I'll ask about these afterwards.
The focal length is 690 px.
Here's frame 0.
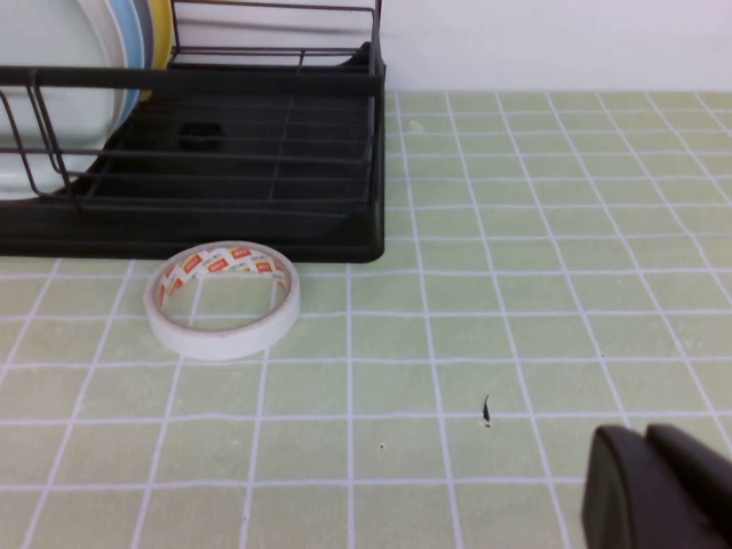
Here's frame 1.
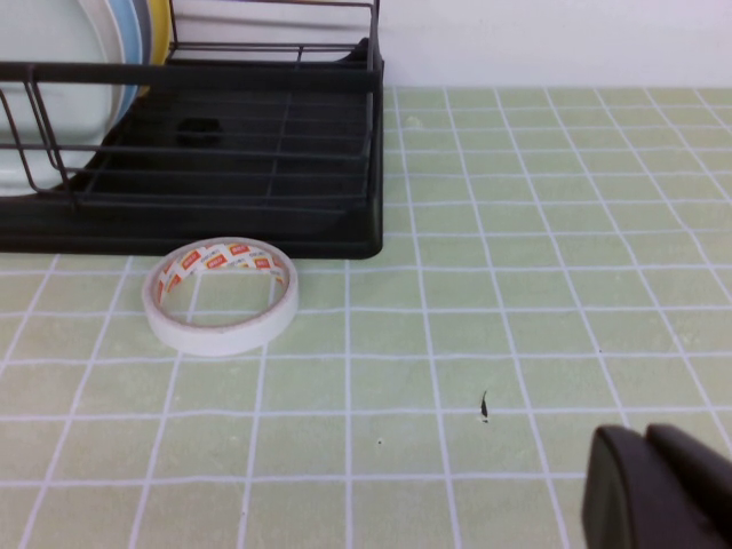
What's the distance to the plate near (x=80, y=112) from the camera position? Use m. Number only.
0.469

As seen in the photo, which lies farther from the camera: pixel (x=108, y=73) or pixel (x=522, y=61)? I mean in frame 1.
pixel (x=522, y=61)

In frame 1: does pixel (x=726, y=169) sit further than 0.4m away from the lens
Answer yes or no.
Yes

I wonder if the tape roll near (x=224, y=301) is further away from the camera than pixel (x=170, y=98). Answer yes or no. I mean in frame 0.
No

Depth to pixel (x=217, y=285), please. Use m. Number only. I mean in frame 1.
0.420

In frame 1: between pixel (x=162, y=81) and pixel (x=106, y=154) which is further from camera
pixel (x=106, y=154)

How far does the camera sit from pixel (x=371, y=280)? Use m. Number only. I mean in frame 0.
0.426

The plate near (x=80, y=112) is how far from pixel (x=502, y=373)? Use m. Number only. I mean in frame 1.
0.326

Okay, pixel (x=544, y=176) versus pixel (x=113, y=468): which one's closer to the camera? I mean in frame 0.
pixel (x=113, y=468)

